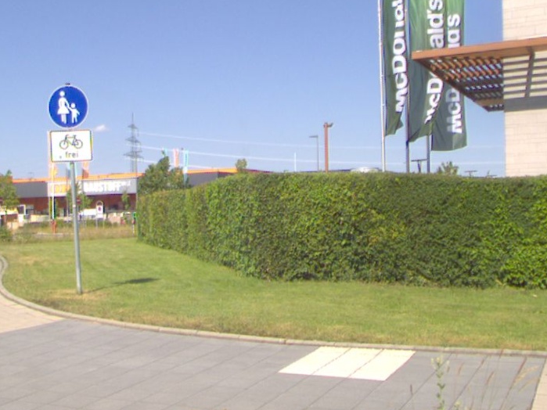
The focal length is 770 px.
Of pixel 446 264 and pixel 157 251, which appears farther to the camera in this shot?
pixel 157 251

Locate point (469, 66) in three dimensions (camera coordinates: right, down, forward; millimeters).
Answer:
(4157, -2854, 17215)

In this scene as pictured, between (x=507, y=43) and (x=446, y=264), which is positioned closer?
(x=446, y=264)

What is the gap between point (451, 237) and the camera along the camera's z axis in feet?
36.4

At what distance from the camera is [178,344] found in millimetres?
7576

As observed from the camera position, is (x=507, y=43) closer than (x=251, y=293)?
No

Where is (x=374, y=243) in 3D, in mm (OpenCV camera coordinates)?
(1470, 556, 11720)

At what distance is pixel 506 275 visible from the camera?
10.8 meters

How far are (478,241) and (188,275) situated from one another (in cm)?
512

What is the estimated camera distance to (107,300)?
10.1m

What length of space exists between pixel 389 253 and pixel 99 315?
456cm

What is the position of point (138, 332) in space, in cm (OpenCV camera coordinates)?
(-147, 133, 818)

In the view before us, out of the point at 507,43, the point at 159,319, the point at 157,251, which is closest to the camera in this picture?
the point at 159,319

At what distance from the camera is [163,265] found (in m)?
15.5

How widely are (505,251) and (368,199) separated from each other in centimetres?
200

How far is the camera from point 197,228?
17.3 meters

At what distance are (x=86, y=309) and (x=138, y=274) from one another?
4.85m

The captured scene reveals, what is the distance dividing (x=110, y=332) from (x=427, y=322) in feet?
11.2

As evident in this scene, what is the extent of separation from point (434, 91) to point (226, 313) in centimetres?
2045

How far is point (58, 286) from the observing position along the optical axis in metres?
11.7

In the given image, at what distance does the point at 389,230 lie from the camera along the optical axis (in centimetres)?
1151

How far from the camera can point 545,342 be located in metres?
7.21

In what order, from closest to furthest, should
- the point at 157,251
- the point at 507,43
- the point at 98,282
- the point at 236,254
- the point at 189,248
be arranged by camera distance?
1. the point at 98,282
2. the point at 236,254
3. the point at 507,43
4. the point at 189,248
5. the point at 157,251
